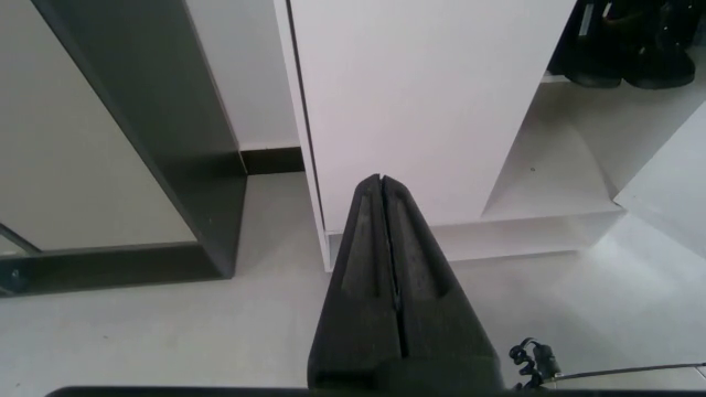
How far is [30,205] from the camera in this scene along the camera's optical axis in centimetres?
33.5

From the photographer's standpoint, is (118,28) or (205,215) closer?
(118,28)

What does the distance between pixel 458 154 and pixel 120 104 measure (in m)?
0.276

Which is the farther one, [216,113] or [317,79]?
[216,113]

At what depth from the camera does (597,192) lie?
0.429 m

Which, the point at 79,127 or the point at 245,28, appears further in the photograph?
the point at 245,28

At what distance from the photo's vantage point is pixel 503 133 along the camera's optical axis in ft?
1.021

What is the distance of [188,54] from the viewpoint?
0.394 m

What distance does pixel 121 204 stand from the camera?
34.4 centimetres

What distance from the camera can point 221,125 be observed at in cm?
48.3

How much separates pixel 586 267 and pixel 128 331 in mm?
604

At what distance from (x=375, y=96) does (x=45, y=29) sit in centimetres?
21.0

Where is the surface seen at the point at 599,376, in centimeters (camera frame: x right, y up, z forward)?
(28.7, -20.1, 41.4)

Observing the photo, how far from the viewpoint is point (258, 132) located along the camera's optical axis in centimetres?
53.4

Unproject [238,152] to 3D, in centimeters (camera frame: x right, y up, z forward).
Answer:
(-17.2, 7.7, 54.9)

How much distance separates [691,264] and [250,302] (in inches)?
23.29

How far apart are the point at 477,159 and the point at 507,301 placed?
0.749ft

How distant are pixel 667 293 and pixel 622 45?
0.333 metres

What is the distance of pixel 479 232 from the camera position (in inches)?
19.65

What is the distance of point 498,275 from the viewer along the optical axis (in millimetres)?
484

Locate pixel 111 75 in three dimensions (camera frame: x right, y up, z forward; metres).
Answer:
(-0.172, 0.092, 0.258)
